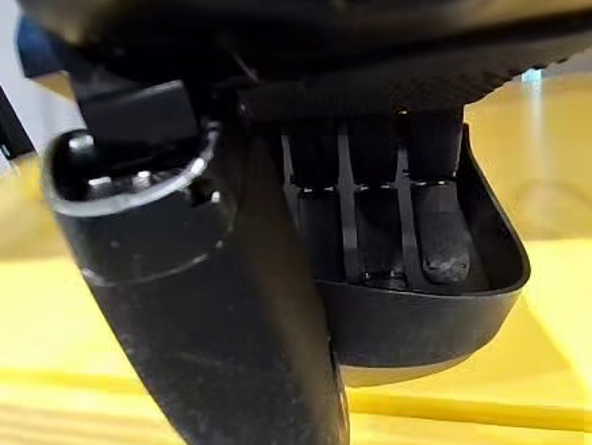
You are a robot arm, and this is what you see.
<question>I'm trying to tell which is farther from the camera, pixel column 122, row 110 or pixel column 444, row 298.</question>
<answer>pixel column 444, row 298</answer>
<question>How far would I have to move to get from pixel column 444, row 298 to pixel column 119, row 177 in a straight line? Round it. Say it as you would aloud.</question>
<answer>three inches</answer>
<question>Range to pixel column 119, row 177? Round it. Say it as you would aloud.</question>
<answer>two inches</answer>
